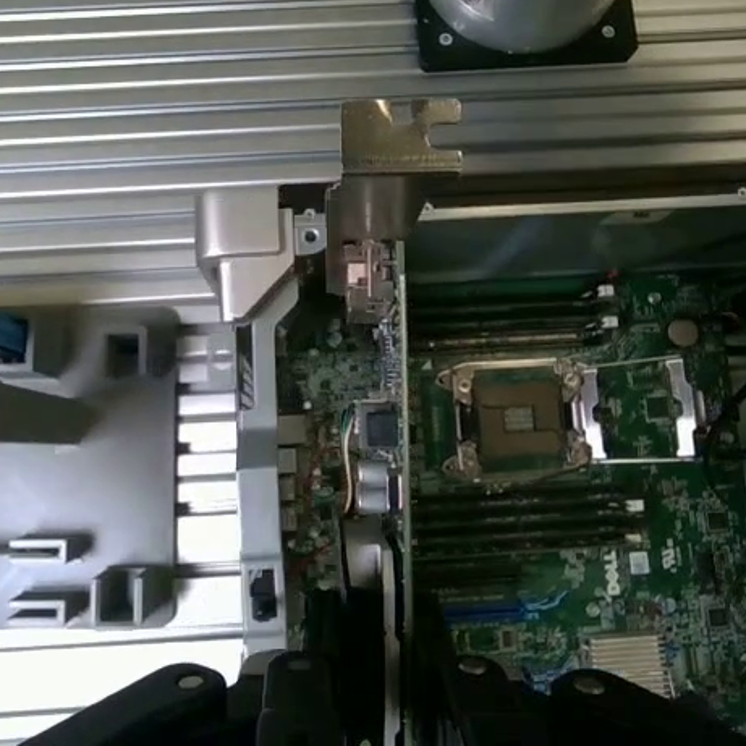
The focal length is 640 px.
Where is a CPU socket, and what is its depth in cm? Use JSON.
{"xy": [517, 421], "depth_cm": 40.9}
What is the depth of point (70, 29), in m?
0.468
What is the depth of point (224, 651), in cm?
40.6
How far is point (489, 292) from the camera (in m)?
0.419
